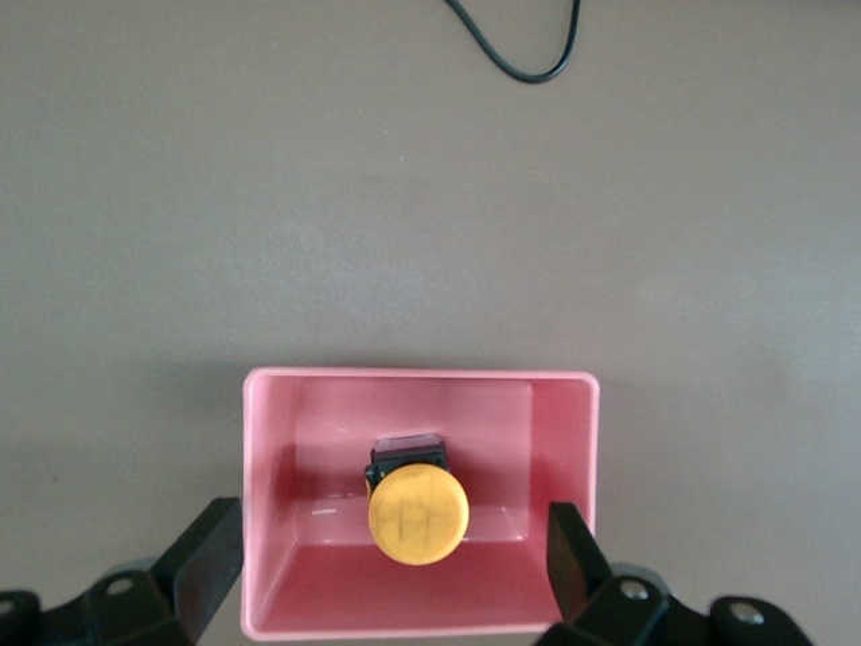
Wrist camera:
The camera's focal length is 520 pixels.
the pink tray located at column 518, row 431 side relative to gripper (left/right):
right
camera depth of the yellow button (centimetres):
20
